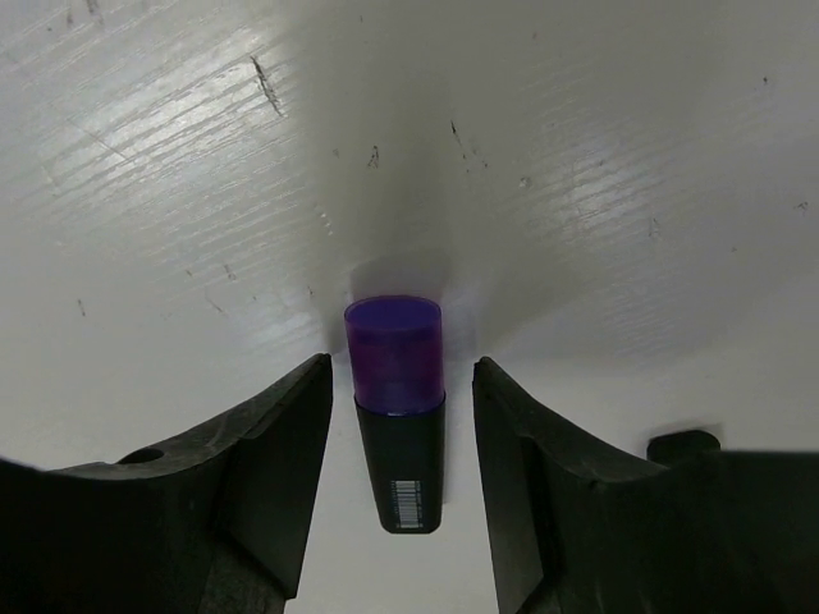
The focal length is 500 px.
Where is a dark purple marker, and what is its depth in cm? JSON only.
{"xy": [393, 331], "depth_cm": 12.8}
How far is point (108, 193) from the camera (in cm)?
12.2
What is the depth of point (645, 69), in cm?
10.8
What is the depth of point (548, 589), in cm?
7.0
